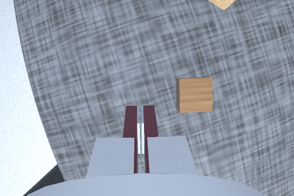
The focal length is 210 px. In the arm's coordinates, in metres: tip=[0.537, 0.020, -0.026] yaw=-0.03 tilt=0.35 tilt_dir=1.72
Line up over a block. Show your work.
Block: pixel (194, 94)
Spot straight below the gripper: (144, 106)
Offset right in the image ≈ 0.036 m
Offset up in the image ≈ 0.011 m
Image right, in the arm's axes = (cos(yaw), sin(yaw)) = (cos(-0.03), sin(-0.03)) = (1.000, -0.030)
Image up, in the arm's axes = (-sin(yaw), cos(yaw)) = (0.030, 1.000)
Move = offset right × image right + offset up × image up = 0.036 × (1.000, -0.030) + 0.011 × (0.030, 1.000) = (0.036, 0.010) m
Goal = tip + move = (0.537, 0.020) + (0.036, 0.010) = (0.573, 0.030) m
Distance to move = √(0.036² + 0.010²) = 0.037 m
Lined up already (within 0.02 m)? 0.037 ≥ 0.02, so no
